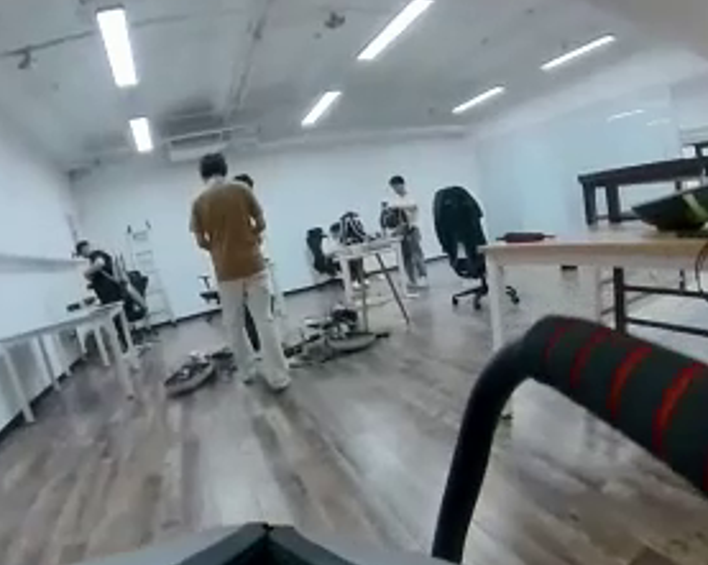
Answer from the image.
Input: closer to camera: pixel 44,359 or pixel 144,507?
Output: pixel 144,507
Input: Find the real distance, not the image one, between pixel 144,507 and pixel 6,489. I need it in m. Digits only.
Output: 0.99
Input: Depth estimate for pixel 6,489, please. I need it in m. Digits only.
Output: 1.31
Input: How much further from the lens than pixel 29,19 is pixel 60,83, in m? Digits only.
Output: 1.10
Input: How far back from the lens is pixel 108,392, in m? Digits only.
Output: 2.83
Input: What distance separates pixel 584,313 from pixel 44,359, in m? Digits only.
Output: 4.91
